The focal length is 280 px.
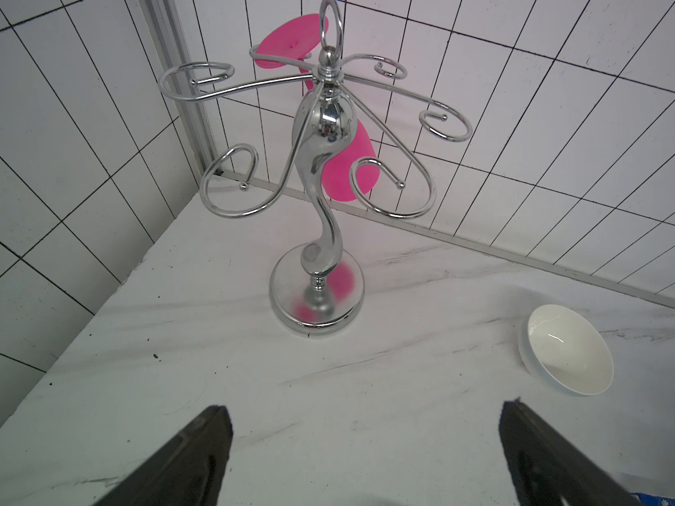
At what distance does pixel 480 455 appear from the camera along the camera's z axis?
1.124 feet

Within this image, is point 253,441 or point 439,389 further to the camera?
point 439,389

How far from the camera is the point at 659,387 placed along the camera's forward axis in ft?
1.349

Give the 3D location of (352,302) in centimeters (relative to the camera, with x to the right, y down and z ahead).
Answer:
(2.4, 7.1, 42.9)

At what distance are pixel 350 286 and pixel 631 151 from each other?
43.9cm

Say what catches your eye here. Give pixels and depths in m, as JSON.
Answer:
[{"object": "white bowl", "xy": [570, 351], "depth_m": 0.406}, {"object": "chrome stand", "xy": [315, 186], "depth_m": 0.288}]

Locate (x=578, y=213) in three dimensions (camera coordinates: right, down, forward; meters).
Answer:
(0.414, -0.064, 0.460)

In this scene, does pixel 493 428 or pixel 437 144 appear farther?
pixel 437 144

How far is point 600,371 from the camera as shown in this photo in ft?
1.198

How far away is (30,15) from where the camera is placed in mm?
293

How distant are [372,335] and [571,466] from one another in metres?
0.365

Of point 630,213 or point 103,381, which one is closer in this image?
point 103,381

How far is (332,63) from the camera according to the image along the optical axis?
7.86 inches

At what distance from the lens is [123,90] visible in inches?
15.64

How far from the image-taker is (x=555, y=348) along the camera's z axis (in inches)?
16.42

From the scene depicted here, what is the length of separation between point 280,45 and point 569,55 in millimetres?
337

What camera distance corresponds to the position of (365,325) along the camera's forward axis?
1.396ft

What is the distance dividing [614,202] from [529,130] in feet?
0.642
